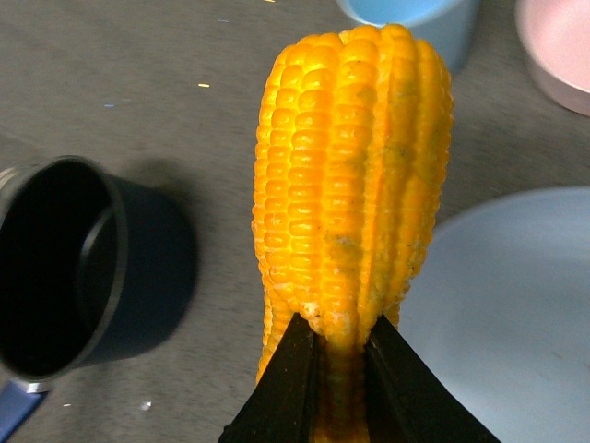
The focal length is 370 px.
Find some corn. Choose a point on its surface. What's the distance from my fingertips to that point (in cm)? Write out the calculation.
Where the fingertips would meet: at (324, 308), depth ≈ 10.0 cm
Corn: at (353, 134), depth ≈ 8.1 cm
Ahead = object depth - fingertip depth = 8.1 - 10.0 = -1.9 cm
Right of the fingertips ≈ 0.5 cm
Down from the fingertips ≈ -4.3 cm
Total distance = √(ahead² + right² + down²) = √((-1.9)² + 0.5² + (-4.3)²) = 4.7 cm
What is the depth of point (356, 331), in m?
0.083
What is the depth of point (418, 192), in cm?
8.5
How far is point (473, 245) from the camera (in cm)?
20.4
